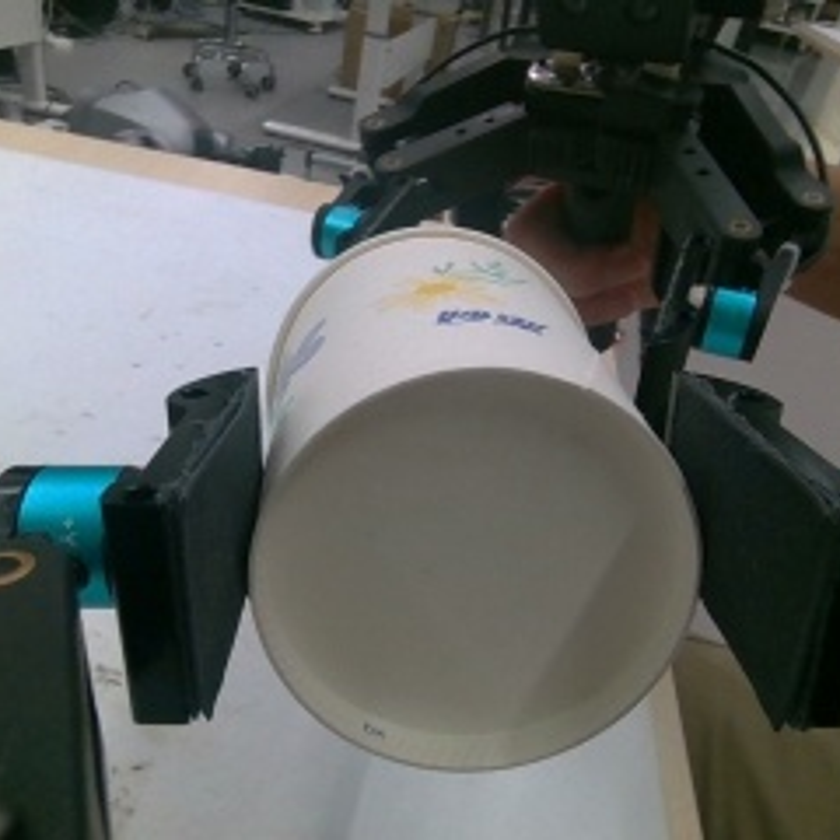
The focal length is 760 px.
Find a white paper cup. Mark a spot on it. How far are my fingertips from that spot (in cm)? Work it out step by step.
Where the fingertips would meet: at (460, 469), depth ≈ 11.4 cm
White paper cup: at (474, 551), depth ≈ 8.7 cm
Ahead = object depth - fingertip depth = 8.7 - 11.4 = -2.7 cm
Right of the fingertips ≈ -0.1 cm
Down from the fingertips ≈ 0.8 cm
Total distance = √(ahead² + right² + down²) = √((-2.7)² + (-0.1)² + 0.8²) = 2.8 cm
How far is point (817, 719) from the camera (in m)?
0.07
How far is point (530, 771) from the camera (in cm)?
21.7
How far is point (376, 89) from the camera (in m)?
2.55
